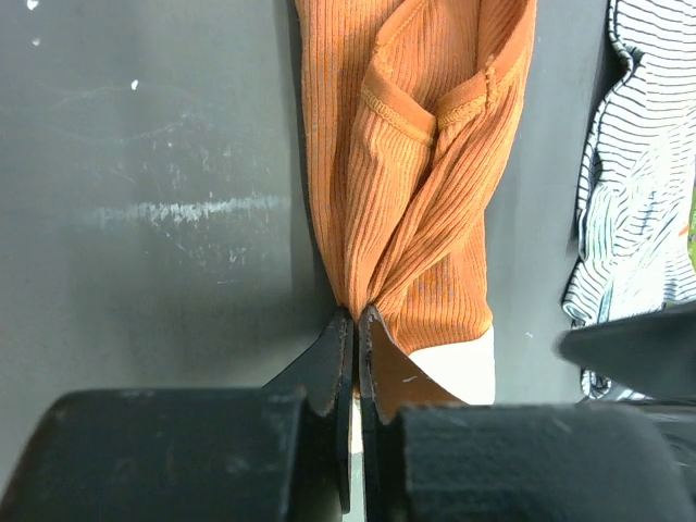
Of the two, the point at [634, 274] and the point at [62, 75], which is closest to the camera?
the point at [62, 75]
How much is the distance from the point at [168, 95] to the point at [634, 274] (mm)?
about 397 millimetres
Depth to the point at [479, 415], please. I need it in mm.
about 33 millimetres
need distance the point at [62, 75] to the point at [479, 415]
I need it in mm.
about 101 millimetres
